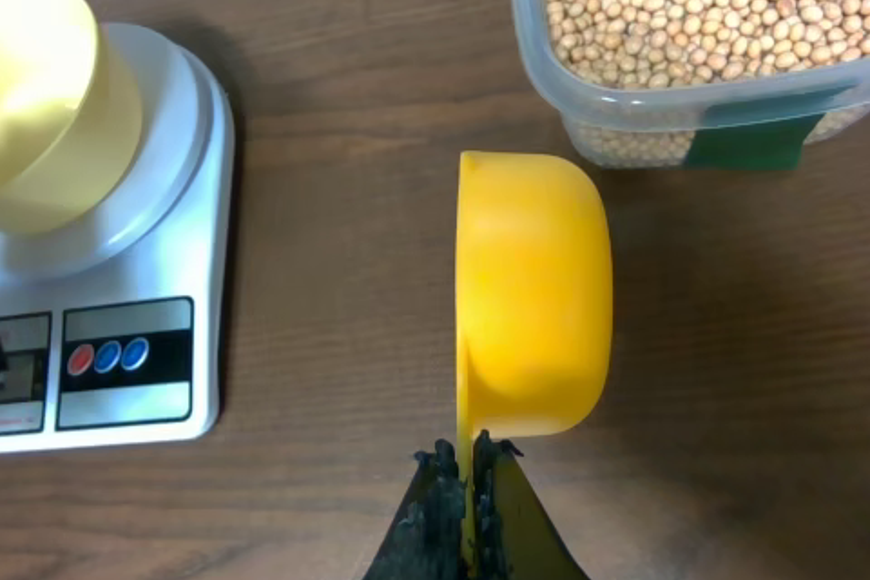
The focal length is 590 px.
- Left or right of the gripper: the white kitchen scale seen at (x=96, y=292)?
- Left.
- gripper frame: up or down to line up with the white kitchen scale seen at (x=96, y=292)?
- Down.
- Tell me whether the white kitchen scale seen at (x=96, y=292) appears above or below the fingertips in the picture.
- Above.
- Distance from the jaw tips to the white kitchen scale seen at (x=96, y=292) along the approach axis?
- ~176 mm.
